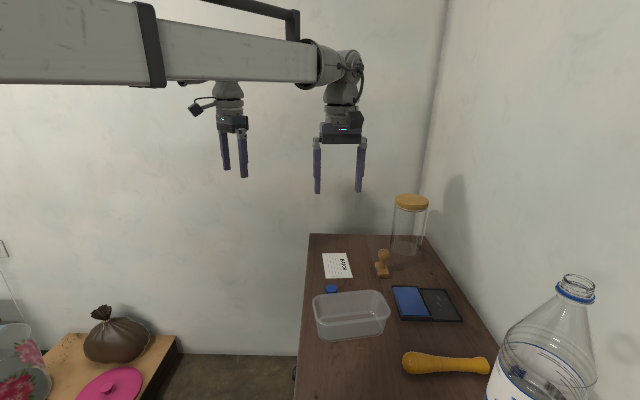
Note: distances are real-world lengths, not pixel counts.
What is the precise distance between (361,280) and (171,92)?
0.890 m

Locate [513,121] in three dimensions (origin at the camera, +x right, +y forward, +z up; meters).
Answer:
(0.387, 0.570, 0.157)

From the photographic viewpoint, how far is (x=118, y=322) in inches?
50.15

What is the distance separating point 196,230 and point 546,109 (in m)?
1.177

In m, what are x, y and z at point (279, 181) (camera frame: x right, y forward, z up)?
(-0.157, 1.104, 0.072)

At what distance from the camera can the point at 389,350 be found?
0.580 metres

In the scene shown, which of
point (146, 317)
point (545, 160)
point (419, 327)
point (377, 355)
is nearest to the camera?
point (545, 160)

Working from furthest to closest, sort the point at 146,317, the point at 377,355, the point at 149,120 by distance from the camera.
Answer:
the point at 146,317 > the point at 149,120 > the point at 377,355

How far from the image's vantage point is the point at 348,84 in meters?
0.529

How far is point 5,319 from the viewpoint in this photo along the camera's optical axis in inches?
54.45

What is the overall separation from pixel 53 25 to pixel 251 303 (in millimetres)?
1272

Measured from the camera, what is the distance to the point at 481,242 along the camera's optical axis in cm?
67.5

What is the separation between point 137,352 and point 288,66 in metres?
1.439

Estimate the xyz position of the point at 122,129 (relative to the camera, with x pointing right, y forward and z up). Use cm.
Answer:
(-71.9, 103.8, 25.7)

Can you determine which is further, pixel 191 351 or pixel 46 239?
pixel 191 351

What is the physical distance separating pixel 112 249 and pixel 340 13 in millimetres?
1292

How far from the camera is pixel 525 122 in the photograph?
0.537 metres

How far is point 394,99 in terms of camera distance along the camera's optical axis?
98.8 cm

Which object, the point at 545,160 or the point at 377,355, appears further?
the point at 377,355

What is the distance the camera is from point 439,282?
30.97 inches

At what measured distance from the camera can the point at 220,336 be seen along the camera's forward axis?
4.615 ft

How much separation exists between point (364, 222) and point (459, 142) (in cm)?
49.4
